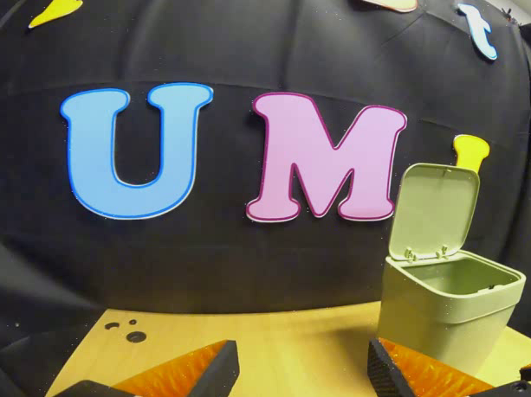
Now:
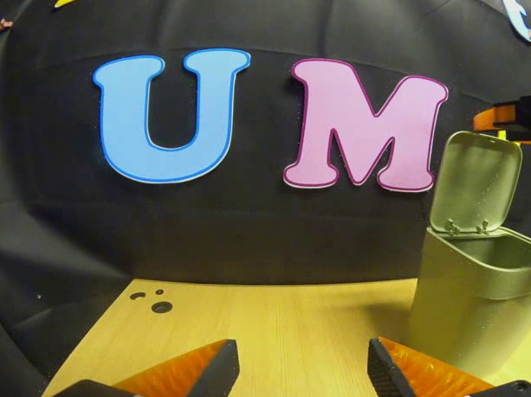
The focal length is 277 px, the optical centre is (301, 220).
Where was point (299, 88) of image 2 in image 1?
[260, 123]
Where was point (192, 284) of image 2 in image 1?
[164, 315]
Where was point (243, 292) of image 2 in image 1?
[213, 321]
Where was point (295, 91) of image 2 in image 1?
[257, 125]
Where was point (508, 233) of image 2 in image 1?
[467, 255]
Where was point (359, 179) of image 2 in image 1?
[320, 211]
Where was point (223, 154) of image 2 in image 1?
[188, 190]
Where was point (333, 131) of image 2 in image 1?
[293, 165]
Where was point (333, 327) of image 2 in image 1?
[303, 351]
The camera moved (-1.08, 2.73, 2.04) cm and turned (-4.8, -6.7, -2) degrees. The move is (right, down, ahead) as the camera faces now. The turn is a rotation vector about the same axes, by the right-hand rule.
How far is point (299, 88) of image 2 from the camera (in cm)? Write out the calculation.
In image 1: (260, 123)
Lens distortion: too large to triangulate
Estimated depth ≈ 49.0 cm
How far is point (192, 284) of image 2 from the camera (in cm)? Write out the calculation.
In image 1: (164, 315)
Lens distortion: too large to triangulate
Estimated depth ≈ 70.1 cm
